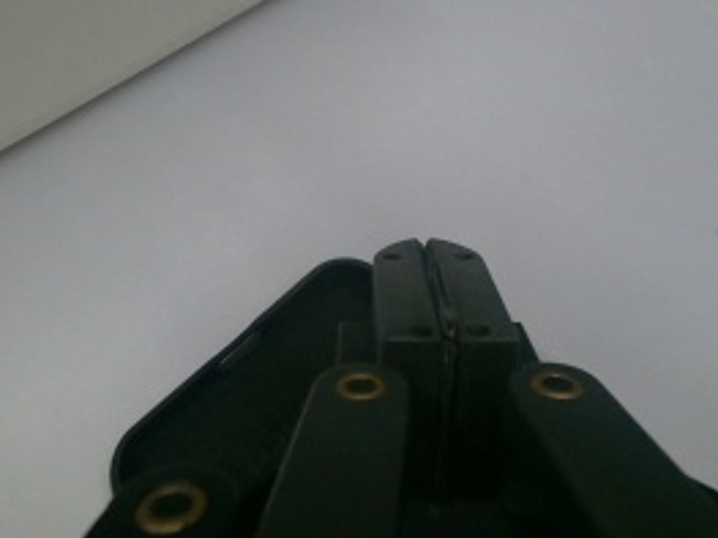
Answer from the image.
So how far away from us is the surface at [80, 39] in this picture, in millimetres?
Approximately 161 millimetres
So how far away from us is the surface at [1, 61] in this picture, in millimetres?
Approximately 150 millimetres
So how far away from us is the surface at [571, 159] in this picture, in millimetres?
Approximately 175 millimetres
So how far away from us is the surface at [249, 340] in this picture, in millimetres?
Approximately 137 millimetres
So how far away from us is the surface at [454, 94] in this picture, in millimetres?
Approximately 187 millimetres
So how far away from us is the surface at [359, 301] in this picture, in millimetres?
Approximately 145 millimetres
